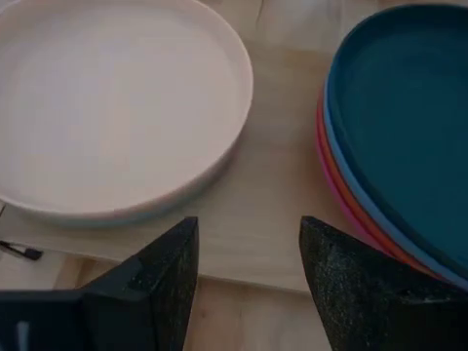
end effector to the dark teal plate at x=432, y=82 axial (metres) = 0.135
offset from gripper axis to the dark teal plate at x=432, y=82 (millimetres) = right: 136, then up: 44
